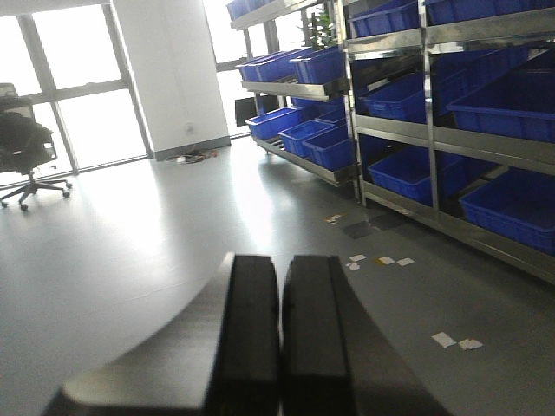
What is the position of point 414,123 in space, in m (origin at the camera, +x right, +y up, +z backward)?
(0.671, 0.294, -1.966)

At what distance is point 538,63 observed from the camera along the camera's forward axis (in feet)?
5.67

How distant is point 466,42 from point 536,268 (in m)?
0.85

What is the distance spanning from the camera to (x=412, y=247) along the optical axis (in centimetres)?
205.4

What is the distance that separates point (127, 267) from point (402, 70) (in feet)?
6.40

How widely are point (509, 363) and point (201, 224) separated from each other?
6.380ft

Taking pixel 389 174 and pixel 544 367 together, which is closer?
pixel 544 367

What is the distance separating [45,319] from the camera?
2.00m

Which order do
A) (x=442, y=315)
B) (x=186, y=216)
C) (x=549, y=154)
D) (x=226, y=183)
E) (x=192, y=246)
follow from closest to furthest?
1. (x=549, y=154)
2. (x=442, y=315)
3. (x=192, y=246)
4. (x=186, y=216)
5. (x=226, y=183)

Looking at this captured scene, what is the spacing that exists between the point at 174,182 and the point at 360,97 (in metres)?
2.16

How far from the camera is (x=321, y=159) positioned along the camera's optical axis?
2.75 meters

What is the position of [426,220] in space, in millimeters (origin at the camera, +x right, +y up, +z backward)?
(766, -159, -2073)

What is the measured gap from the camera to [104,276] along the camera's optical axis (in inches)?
91.66

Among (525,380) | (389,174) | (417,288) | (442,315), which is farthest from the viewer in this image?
(389,174)

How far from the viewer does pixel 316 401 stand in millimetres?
69

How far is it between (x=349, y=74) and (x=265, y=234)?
3.362ft

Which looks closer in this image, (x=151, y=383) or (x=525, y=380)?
(x=151, y=383)

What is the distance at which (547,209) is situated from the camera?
1755 mm

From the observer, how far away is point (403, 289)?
1740 mm

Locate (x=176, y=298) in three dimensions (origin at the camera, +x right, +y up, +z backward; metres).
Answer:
(-0.421, -0.515, -1.987)

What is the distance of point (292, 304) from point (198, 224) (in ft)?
9.23

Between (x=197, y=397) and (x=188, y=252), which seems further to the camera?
(x=188, y=252)

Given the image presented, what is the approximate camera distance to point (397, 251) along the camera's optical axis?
80.47 inches
